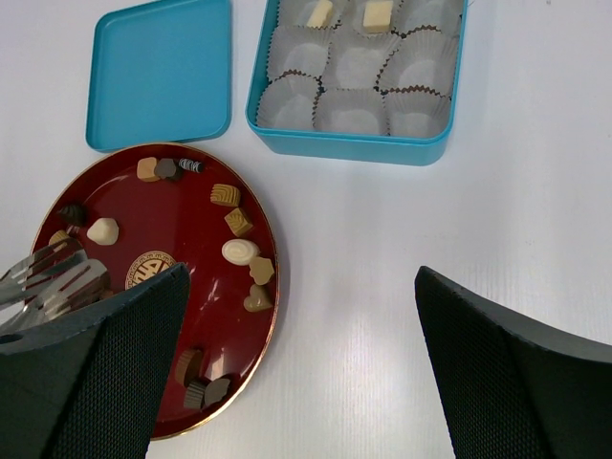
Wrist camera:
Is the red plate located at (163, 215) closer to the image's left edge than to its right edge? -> Yes.
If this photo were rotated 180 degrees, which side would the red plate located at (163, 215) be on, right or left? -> Right.
